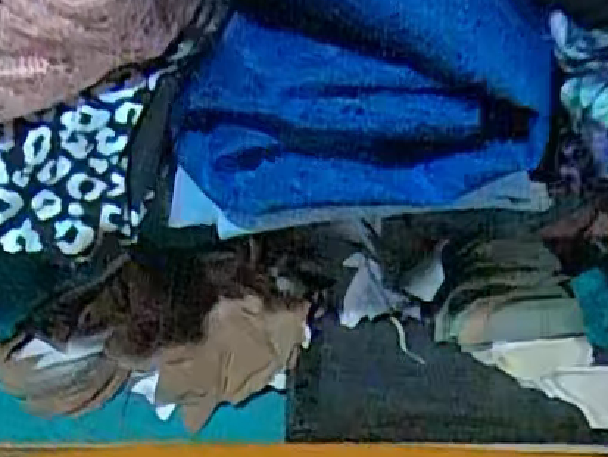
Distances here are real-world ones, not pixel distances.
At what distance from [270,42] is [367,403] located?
0.356m

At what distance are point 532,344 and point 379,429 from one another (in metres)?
0.166

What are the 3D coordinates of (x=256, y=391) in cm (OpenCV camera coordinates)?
(-4.5, 15.3, 83.3)

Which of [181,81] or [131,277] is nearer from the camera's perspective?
[181,81]

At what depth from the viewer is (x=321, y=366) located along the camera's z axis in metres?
0.845

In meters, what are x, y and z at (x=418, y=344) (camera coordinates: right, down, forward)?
(0.109, 0.111, 0.858)

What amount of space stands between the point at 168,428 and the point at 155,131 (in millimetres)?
292

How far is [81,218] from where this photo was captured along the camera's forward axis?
64.0 cm

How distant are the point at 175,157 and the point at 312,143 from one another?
129 mm

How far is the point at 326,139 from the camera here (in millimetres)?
623

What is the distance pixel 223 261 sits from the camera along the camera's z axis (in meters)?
0.886

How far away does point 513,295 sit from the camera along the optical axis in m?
0.865

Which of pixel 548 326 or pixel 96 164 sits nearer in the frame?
pixel 96 164

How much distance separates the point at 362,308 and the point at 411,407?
0.120m

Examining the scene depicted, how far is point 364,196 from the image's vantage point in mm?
648

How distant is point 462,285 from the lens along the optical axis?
0.866 metres

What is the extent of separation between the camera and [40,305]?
867mm

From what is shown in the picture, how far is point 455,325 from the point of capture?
33.85 inches

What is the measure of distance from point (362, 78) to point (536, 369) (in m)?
0.367

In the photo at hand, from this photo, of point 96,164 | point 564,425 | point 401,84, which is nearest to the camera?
point 401,84

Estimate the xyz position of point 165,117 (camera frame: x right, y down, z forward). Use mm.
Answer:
(-107, -86, 679)

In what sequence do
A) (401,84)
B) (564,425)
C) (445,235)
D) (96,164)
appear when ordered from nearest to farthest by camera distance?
1. (401,84)
2. (96,164)
3. (564,425)
4. (445,235)

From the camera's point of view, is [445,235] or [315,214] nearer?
[315,214]
